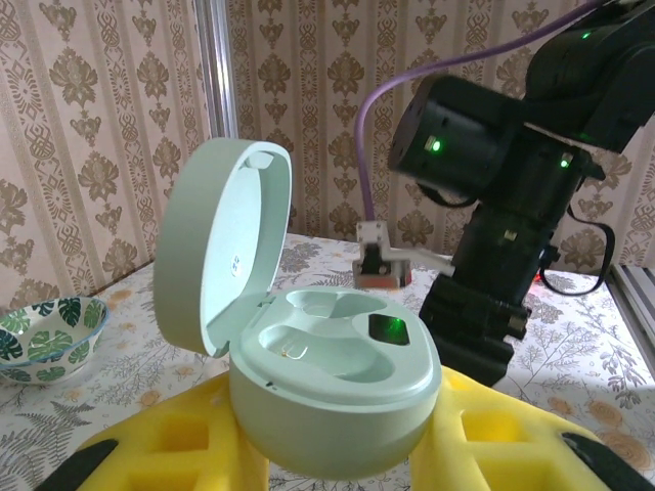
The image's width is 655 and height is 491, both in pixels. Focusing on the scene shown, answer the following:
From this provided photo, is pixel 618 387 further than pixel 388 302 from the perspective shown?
Yes

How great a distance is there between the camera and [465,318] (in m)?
0.253

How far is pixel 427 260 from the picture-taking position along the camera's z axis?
294 millimetres

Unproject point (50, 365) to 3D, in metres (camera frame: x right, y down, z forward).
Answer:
(-0.270, 0.115, 0.380)

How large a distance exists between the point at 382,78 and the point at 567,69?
18.87 inches

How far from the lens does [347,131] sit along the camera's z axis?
0.733 metres

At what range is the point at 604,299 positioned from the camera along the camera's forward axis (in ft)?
1.823

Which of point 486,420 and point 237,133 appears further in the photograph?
point 237,133

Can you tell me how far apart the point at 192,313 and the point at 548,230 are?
0.254m

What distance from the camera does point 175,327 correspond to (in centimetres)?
7.6

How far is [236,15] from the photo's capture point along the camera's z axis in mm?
726

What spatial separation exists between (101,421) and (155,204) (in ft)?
1.344

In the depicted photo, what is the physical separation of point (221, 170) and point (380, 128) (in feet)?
2.206

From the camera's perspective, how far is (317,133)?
29.79 inches

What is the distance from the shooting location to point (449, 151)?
244mm

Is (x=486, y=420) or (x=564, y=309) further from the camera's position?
(x=564, y=309)

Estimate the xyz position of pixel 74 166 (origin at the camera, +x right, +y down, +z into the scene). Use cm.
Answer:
(-35.4, -11.0, 54.5)
